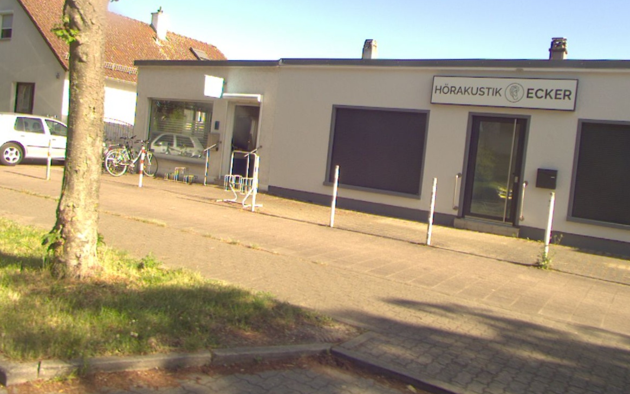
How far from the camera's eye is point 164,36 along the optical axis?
89.0 ft

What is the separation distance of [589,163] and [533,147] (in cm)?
108

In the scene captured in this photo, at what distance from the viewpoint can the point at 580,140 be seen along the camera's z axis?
10101 millimetres

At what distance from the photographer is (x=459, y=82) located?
37.2 feet

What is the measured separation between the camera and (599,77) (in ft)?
32.5

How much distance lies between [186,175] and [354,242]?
885 centimetres

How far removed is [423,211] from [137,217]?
6.09 metres

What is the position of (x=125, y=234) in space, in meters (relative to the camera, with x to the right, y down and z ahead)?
(-2.62, 0.50, 7.63)

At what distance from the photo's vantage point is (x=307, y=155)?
13705 mm

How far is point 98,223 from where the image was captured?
486cm

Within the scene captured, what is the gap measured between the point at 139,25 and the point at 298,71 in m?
15.6

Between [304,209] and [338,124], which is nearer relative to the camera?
[304,209]

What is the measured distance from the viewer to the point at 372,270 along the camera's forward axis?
683 centimetres

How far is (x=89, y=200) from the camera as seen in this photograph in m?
4.71

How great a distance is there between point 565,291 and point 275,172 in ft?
29.3

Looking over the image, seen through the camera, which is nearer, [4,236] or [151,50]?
[4,236]

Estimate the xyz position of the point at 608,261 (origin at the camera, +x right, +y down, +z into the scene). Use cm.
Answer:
(514, 109, 912)

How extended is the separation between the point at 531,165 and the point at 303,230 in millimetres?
4882

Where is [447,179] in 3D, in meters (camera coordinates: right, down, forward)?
(2.94, -0.36, 11.62)

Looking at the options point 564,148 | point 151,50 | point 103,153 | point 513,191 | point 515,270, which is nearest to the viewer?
point 103,153

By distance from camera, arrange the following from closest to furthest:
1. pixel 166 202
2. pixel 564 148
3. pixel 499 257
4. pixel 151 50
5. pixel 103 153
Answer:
pixel 103 153
pixel 499 257
pixel 564 148
pixel 166 202
pixel 151 50

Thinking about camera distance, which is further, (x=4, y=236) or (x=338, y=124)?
(x=338, y=124)

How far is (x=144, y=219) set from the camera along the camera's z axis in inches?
359
